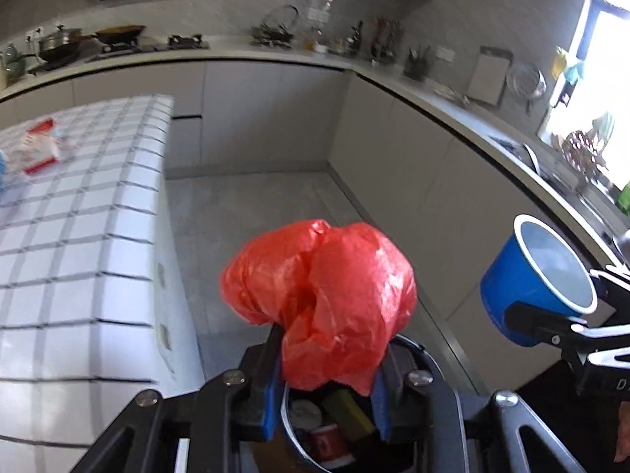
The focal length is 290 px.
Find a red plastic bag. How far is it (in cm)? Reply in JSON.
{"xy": [340, 290], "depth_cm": 9.2}
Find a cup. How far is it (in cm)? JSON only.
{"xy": [537, 270], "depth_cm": 12.6}
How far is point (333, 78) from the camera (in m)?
1.521
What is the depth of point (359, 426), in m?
0.428
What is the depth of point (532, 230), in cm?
17.1
